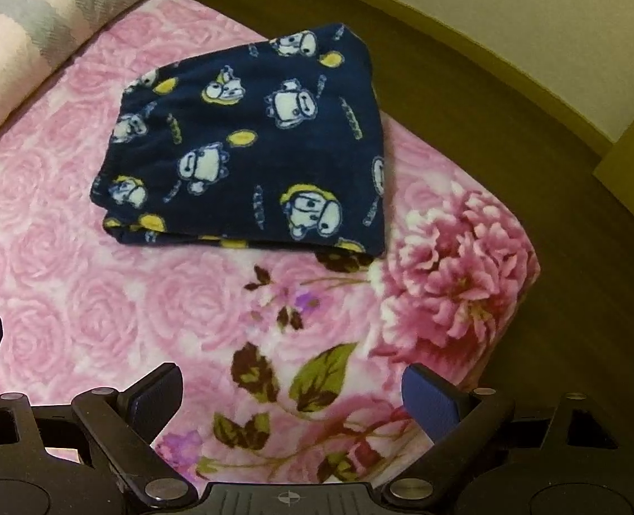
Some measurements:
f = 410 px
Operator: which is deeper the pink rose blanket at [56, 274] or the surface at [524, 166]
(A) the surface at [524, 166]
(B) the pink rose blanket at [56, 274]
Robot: A
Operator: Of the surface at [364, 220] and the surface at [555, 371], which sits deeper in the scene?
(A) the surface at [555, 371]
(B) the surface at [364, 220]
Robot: A
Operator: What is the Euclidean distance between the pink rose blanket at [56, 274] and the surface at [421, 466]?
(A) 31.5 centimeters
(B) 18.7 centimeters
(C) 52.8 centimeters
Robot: C
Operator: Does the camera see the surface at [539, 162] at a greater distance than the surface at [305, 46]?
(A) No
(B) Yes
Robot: B
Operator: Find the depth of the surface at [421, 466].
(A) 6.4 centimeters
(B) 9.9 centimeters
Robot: A
